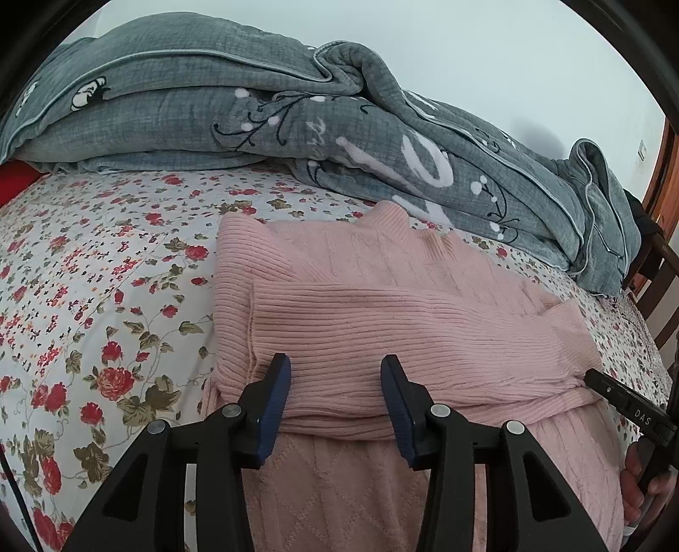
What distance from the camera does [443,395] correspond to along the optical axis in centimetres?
11.5

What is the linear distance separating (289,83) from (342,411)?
37.0 cm

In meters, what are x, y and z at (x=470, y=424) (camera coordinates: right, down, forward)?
(0.045, 0.043, 0.071)

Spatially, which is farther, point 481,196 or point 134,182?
point 481,196

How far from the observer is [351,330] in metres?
0.131

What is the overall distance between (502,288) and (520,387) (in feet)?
0.542

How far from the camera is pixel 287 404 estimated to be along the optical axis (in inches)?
3.98

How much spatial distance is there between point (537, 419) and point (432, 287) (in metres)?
0.144

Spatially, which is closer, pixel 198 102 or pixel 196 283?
pixel 196 283

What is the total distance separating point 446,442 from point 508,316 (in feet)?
0.623

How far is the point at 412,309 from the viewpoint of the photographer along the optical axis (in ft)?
0.502

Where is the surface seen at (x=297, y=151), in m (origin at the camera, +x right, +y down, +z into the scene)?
(-0.050, -0.189, 0.305)

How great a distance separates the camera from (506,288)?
265 millimetres

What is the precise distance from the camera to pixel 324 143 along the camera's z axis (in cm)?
29.0

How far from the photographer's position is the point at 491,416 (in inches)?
4.63

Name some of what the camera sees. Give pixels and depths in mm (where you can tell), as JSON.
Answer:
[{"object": "flowered bed sheet", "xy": [105, 275]}, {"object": "bulky grey quilt", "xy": [255, 107], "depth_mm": 259}, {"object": "pink ribbed sweater", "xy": [382, 306], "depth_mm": 148}]

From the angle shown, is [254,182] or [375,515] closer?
[375,515]

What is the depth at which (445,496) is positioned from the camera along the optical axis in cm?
4.3
